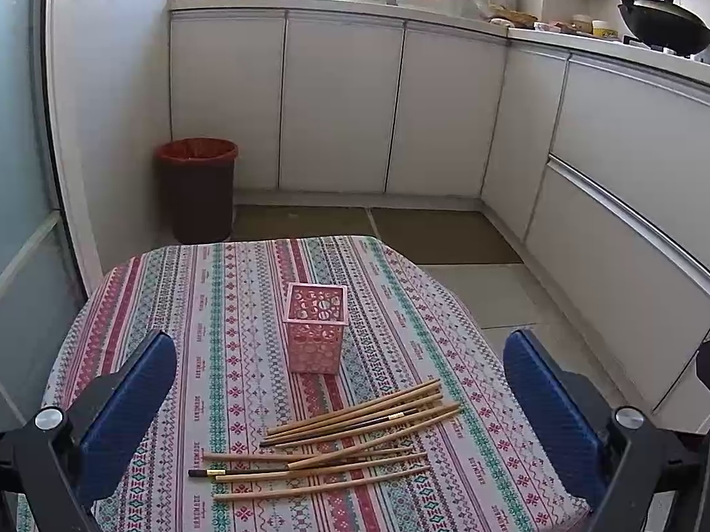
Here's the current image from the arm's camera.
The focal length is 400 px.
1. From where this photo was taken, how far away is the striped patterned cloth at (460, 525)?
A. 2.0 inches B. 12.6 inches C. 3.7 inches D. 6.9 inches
B
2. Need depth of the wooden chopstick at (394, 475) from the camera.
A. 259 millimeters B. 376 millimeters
B
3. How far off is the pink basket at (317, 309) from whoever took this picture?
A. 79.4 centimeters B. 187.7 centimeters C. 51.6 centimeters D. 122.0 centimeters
C
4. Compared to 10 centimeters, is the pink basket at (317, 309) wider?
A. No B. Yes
A
